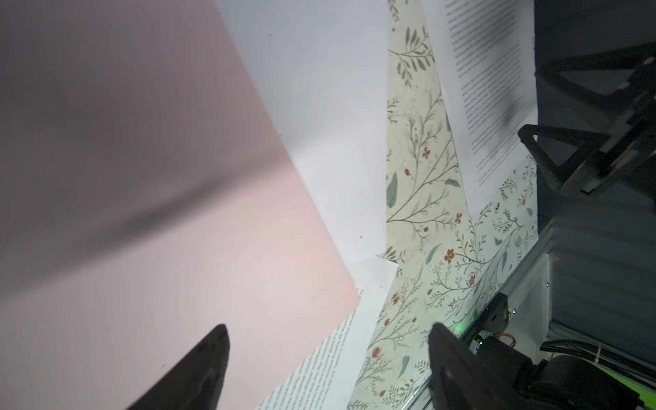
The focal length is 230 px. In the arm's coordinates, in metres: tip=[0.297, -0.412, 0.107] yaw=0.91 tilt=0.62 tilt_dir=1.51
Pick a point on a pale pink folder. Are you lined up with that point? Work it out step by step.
Pale pink folder: pixel (135, 121)
Going straight down, the gripper lands at: (264, 265)
Error right in the image ≈ -0.066 m
Error up in the image ≈ 0.088 m
Image right, in the arm's axes = (cos(yaw), sin(yaw)) = (cos(0.91), sin(0.91)) = (0.614, 0.790)
Image up, in the arm's axes = (-sin(yaw), cos(yaw)) = (-0.790, 0.614)
Move = error right * image right + error up * image up = -0.066 * (0.614, 0.790) + 0.088 * (-0.790, 0.614) = (-0.110, 0.002) m
Target = tip + move = (0.297, -0.412) + (-0.110, 0.002) = (0.187, -0.410) m
Length of the move = sqrt((-0.110)^2 + 0.002^2) = 0.110 m
Lined up (within 0.02 m)? 0.110 >= 0.02, so no
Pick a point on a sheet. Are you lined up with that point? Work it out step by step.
Sheet: pixel (481, 31)
Going straight down, the gripper lands at: (264, 265)
Error right in the image ≈ 0.253 m
Error up in the image ≈ 0.213 m
Image right, in the arm's axes = (cos(yaw), sin(yaw)) = (cos(0.91), sin(0.91)) = (0.614, 0.790)
Image up, in the arm's axes = (-sin(yaw), cos(yaw)) = (-0.790, 0.614)
Move = error right * image right + error up * image up = 0.253 * (0.614, 0.790) + 0.213 * (-0.790, 0.614) = (-0.013, 0.331) m
Target = tip + move = (0.297, -0.412) + (-0.013, 0.331) = (0.284, -0.081) m
Length of the move = sqrt((-0.013)^2 + 0.331^2) = 0.331 m
Lined up (within 0.02 m)? 0.331 >= 0.02, so no
